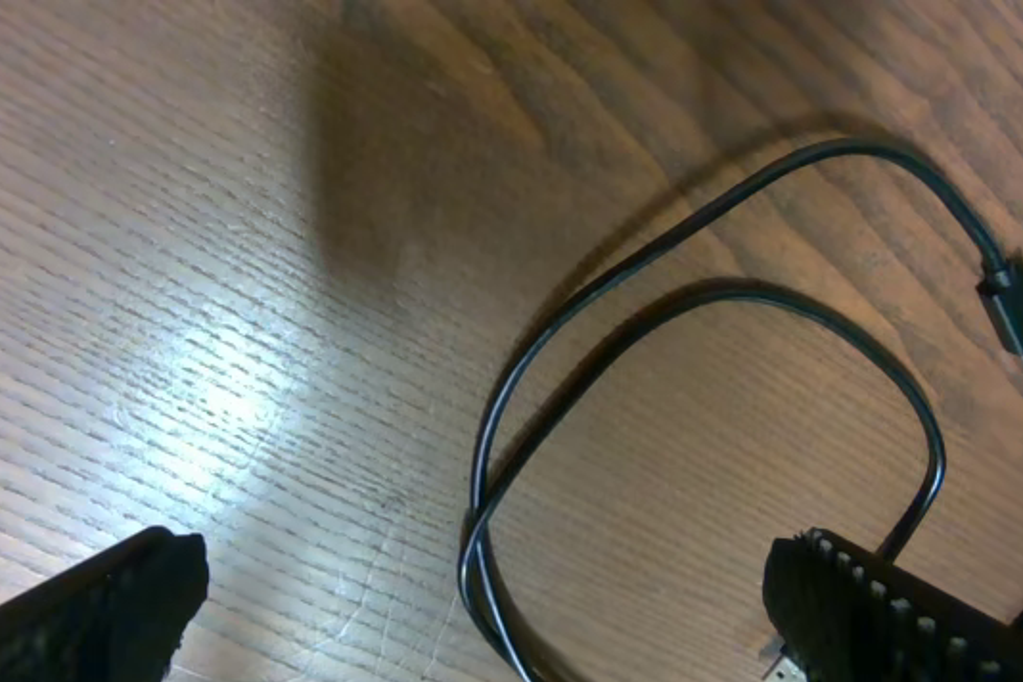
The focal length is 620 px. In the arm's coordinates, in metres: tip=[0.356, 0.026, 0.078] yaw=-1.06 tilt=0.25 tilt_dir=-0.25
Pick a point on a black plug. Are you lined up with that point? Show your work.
Black plug: at (1010, 290)
Where the gripper would land: (432, 378)
Offset right in the picture ≈ 0.182 m
Offset up in the picture ≈ 0.023 m
Picture right, in the arm's axes = (cos(yaw), sin(yaw)) = (cos(-1.06), sin(-1.06)) = (0.489, -0.872)
Picture up, in the arm's axes = (-sin(yaw), cos(yaw)) = (0.872, 0.489)
Move = offset right · picture right + offset up · picture up = 0.182 · (0.489, -0.872) + 0.023 · (0.872, 0.489) = (0.109, -0.147) m
New position = tip + move = (0.356, 0.026) + (0.109, -0.147) = (0.465, -0.121) m
Length of the move = √(0.109² + (-0.147)²) = 0.183 m
Lined up (within 0.02 m)? 0.183 ≥ 0.02, so no
